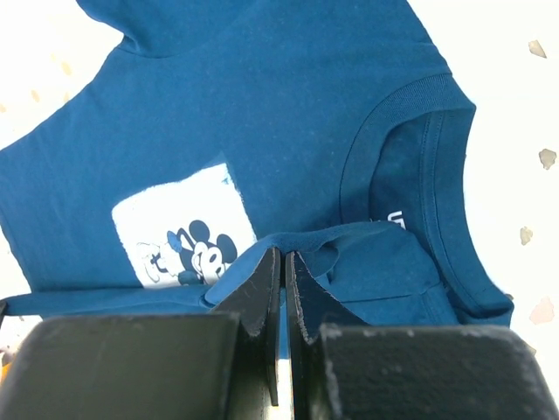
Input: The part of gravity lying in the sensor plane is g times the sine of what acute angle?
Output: 33°
